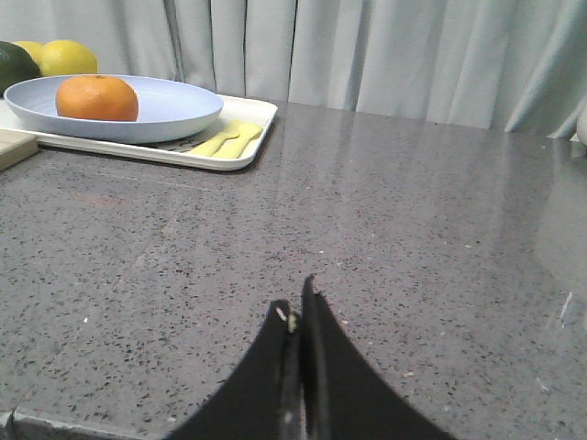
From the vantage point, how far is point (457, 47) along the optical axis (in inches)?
26.96

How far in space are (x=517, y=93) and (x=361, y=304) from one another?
594 mm

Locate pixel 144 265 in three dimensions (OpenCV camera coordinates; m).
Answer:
(-0.089, 0.034, 0.277)

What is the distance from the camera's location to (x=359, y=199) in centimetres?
40.9

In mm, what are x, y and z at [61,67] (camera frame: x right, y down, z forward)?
(-289, -180, 576)

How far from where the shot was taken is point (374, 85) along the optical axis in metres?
0.716

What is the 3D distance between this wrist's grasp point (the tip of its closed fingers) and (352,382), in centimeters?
4.2

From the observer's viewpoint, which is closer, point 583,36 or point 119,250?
point 119,250

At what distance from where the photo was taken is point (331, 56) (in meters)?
0.722

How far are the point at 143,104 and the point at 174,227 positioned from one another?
0.324 meters

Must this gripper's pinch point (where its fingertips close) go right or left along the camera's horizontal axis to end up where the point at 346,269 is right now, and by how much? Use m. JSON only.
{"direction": "right", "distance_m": 0.034}

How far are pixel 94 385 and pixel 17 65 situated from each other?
1.590ft

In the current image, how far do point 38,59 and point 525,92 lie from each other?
0.684 m

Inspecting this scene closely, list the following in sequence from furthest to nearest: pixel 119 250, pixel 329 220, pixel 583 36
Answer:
1. pixel 583 36
2. pixel 329 220
3. pixel 119 250

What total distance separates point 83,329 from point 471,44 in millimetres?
653

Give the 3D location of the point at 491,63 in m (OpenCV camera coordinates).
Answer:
(0.300, -0.218, 0.681)

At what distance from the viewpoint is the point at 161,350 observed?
0.216 metres

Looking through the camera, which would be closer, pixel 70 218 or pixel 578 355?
pixel 578 355

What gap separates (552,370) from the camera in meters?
0.236

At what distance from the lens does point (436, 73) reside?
710 mm

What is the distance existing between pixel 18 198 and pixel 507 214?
409mm

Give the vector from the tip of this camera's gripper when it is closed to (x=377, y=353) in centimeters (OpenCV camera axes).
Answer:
(4.1, 4.2, 11.5)

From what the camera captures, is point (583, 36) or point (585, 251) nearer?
point (585, 251)

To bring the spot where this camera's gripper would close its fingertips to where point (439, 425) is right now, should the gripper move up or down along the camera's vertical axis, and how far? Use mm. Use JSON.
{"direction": "down", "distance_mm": 61}

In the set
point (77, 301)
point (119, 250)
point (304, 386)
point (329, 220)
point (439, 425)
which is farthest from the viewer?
point (329, 220)

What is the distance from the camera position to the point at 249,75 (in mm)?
738

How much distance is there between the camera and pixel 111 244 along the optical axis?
294mm
